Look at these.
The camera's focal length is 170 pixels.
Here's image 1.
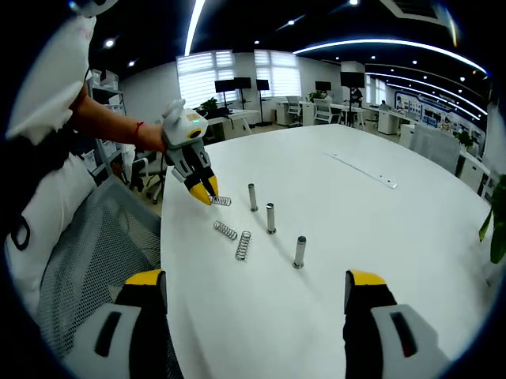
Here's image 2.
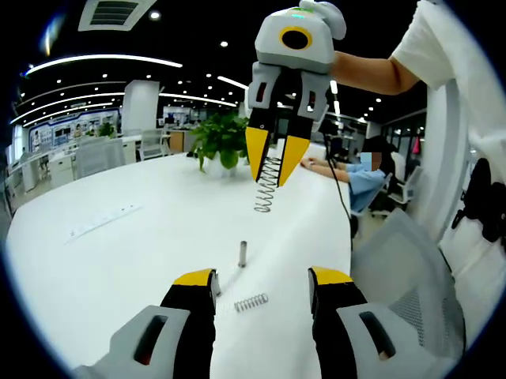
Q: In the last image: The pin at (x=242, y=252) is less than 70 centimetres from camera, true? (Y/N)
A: Y
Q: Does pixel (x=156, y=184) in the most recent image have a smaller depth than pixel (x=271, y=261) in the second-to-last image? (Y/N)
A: N
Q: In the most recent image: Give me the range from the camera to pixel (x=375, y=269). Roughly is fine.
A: 26 centimetres
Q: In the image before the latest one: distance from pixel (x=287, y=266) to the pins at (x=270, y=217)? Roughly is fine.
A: 9 centimetres
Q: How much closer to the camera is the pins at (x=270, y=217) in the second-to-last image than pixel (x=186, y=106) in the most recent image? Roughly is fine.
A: 510 centimetres
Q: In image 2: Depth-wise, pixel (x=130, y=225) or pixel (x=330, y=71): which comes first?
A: pixel (x=330, y=71)
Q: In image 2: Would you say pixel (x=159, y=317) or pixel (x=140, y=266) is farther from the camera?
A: pixel (x=140, y=266)
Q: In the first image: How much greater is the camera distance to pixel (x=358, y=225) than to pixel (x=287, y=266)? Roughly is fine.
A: 5 centimetres
